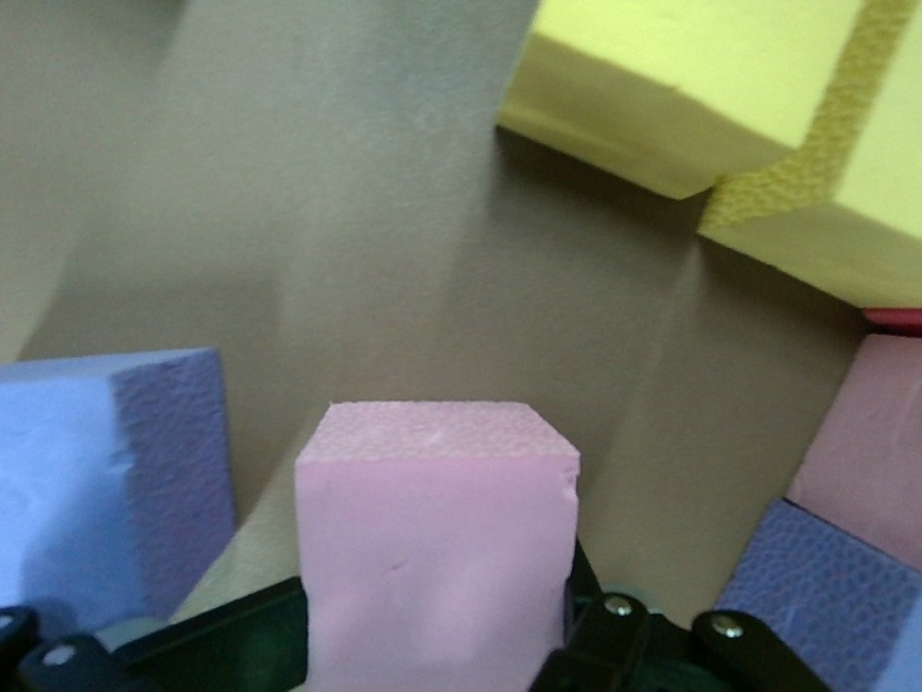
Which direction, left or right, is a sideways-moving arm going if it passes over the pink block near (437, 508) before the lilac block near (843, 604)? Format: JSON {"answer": "right"}
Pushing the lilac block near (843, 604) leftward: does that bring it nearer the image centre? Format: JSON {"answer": "yes"}
